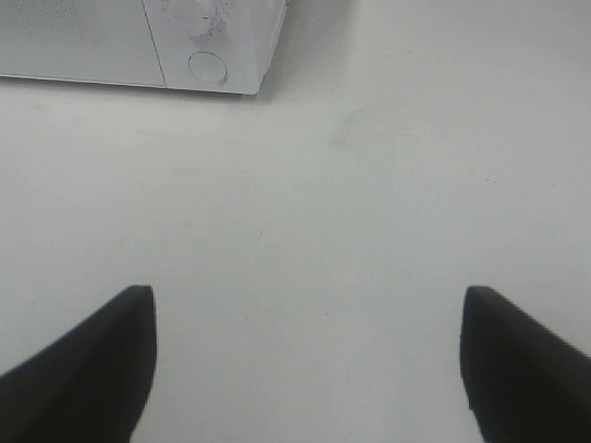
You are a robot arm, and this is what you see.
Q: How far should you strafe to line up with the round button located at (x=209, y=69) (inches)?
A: 3.4 inches to the left
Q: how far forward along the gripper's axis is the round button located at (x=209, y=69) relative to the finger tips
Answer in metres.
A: 0.416 metres
